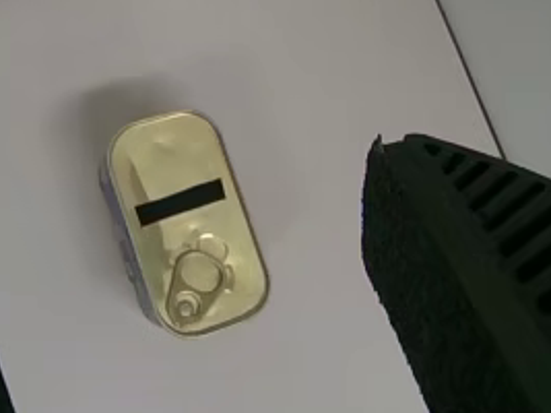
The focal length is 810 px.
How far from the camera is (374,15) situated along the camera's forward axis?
0.475 meters

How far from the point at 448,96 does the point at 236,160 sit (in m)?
0.136

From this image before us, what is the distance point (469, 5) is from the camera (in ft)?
1.556

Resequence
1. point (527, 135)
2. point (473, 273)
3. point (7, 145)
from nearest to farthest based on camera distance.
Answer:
point (473, 273)
point (7, 145)
point (527, 135)

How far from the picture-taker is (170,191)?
0.373m

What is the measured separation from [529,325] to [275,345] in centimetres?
35.3

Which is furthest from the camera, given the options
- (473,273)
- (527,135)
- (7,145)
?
(527,135)

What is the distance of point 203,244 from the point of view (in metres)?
0.376

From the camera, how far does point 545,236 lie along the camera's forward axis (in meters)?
0.093

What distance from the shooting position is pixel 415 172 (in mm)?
107

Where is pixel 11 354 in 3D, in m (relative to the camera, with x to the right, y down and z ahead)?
(-0.125, 0.070, 0.381)

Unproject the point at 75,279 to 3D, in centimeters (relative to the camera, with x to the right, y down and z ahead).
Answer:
(-9.8, 3.6, 39.6)

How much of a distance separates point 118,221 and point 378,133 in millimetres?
163

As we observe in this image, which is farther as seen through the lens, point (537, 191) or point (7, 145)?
point (7, 145)

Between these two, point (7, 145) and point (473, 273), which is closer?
point (473, 273)

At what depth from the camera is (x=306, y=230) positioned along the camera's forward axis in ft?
1.452

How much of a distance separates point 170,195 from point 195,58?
96mm

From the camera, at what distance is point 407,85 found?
0.476 m

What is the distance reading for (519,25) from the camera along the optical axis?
0.449 meters

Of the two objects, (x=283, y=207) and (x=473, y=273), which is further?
(x=283, y=207)

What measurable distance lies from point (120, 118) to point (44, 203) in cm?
5.9

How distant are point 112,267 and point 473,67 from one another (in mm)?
241

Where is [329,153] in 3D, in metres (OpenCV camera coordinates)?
(0.028, -0.029, 0.453)
